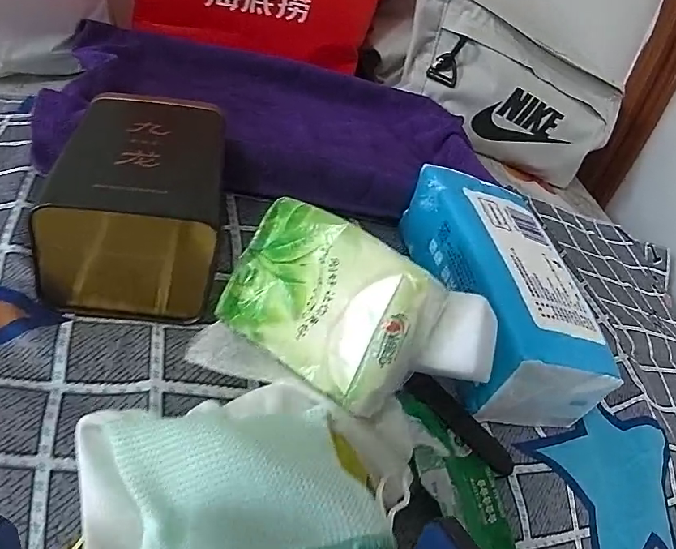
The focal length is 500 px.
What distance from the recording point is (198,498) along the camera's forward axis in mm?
121

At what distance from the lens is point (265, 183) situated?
0.316 meters

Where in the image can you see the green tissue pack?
[326,303]

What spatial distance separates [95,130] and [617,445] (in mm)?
358

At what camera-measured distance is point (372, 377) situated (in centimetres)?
16.2

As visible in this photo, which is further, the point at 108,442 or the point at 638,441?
the point at 638,441

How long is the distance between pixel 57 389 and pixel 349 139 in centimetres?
33.2

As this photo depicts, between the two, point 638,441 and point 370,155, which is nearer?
point 638,441

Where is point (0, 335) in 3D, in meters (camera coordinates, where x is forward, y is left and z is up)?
(0.183, 0.148, -0.022)

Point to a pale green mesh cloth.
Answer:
(228,498)

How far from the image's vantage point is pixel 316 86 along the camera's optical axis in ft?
1.571

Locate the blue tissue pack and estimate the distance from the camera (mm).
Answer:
[511, 297], 243 mm

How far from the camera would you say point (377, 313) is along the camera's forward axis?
0.164 metres

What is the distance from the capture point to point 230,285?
19.8 centimetres

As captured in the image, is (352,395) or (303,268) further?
(303,268)

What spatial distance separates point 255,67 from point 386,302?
37.0 cm

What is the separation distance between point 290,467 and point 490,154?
515 millimetres

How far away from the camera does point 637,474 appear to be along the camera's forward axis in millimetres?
267

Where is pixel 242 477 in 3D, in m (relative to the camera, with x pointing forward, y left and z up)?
(0.126, 0.025, -0.055)

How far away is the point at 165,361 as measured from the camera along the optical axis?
204 millimetres
